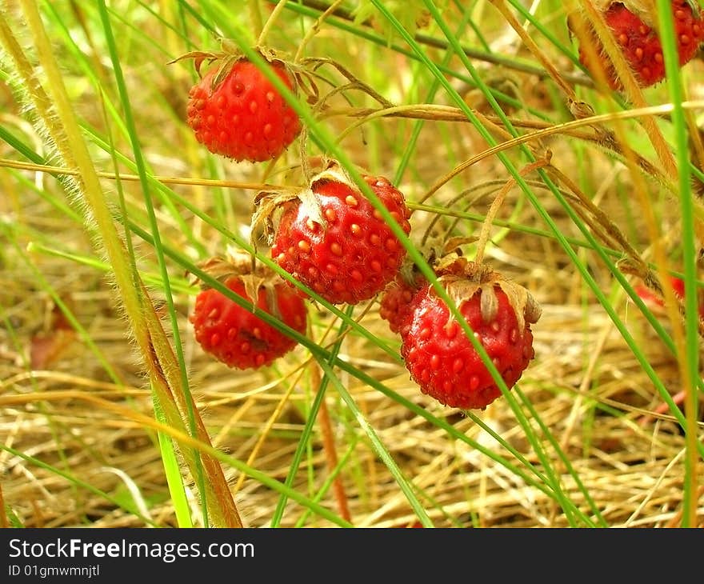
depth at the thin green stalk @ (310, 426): 0.134 meters
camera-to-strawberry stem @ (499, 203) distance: 0.122 meters
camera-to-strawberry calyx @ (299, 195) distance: 0.120 meters
